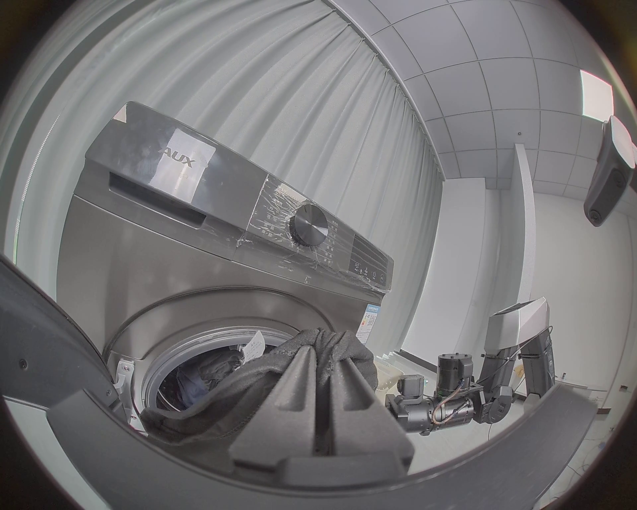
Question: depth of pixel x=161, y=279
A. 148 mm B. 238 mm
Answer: A. 148 mm

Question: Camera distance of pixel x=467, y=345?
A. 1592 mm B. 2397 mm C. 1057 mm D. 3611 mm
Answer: A. 1592 mm

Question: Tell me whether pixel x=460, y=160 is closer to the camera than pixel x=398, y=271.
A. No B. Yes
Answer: A. No

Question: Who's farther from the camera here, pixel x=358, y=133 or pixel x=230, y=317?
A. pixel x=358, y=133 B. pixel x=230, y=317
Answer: A. pixel x=358, y=133

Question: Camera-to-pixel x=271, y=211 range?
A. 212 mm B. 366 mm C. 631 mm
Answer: A. 212 mm

